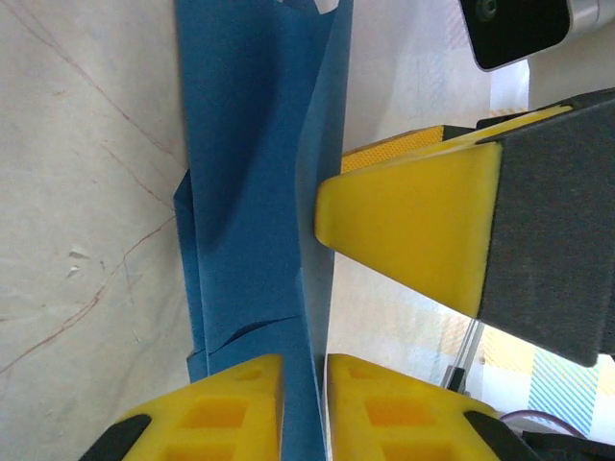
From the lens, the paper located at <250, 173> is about one hundred six millimetres away.
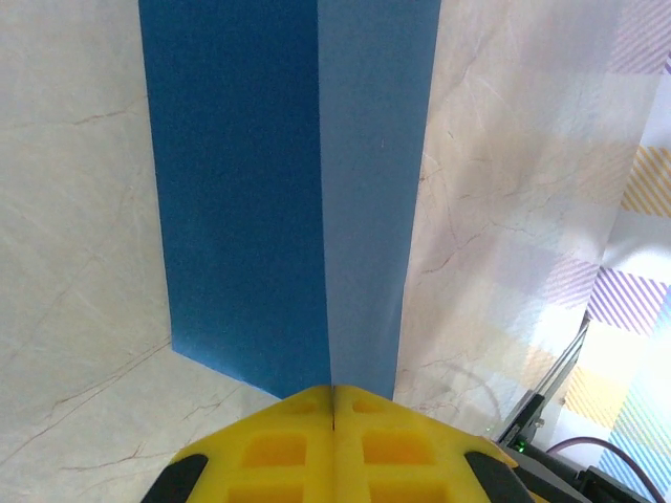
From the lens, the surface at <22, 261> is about seventy-two millimetres away.
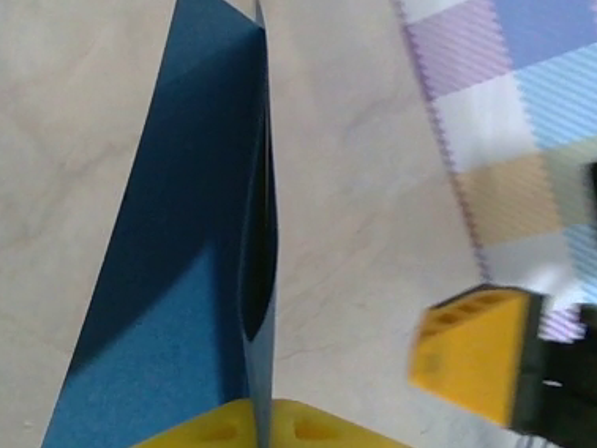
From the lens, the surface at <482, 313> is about two hundred sixty-one millimetres away.
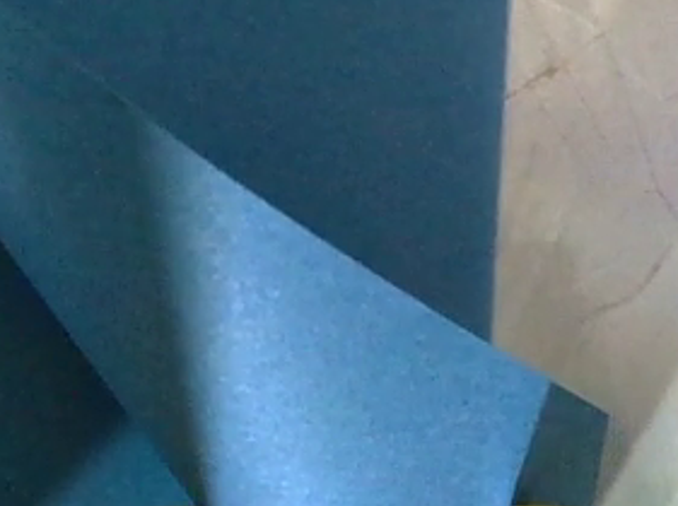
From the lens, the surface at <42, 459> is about eighty-eight millimetres away.
